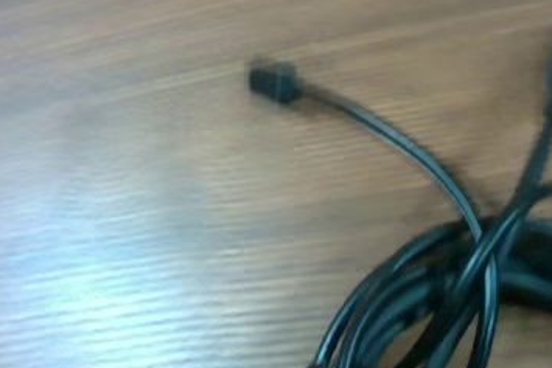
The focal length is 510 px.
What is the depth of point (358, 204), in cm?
13.5
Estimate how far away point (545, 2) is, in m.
0.145
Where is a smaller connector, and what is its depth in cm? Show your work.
Position in the image: (272, 78)
Endpoints: (249, 82), (299, 82)
Apparent size = 299 − 249 = 50 px
Actual size ≈ 1.5 cm
Depth = focal length × actual size / apparent size = 510 × 1.5 / 50 = 15.3 cm
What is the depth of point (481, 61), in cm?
14.2
